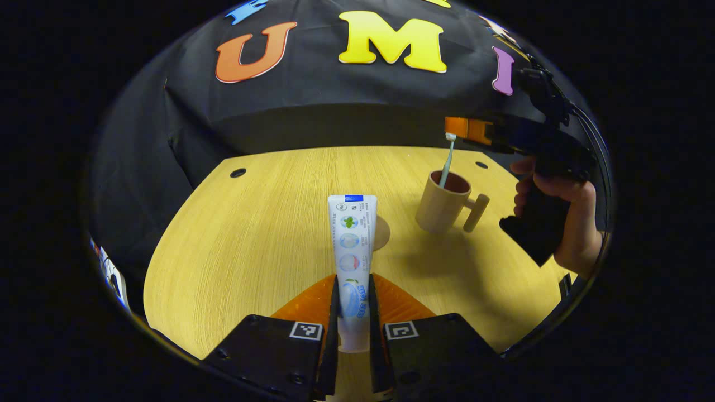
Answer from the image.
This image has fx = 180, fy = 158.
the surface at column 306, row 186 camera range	385 millimeters
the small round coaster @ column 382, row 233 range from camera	285 millimeters
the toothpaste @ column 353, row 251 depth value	121 millimeters
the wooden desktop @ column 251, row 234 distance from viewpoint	270 millimeters
